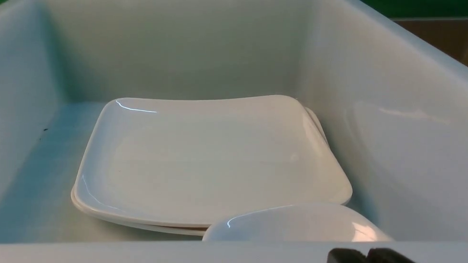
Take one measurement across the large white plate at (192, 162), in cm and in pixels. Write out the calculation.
True size ~ 25.2 cm
Edge pixels: (81, 164), (336, 159)
Size in pixels = sqrt((336 - 81)**2 + (164 - 159)**2) = 255 px
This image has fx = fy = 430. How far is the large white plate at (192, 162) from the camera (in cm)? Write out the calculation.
Depth = focal length * true size / size in pixels = 430 * 25.2 / 255 = 42.5 cm
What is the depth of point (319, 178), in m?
0.413
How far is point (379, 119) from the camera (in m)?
0.371
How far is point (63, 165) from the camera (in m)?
0.476
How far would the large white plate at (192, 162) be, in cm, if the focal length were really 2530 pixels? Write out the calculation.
Depth = focal length * true size / size in pixels = 2530 * 25.2 / 255 = 250.0 cm
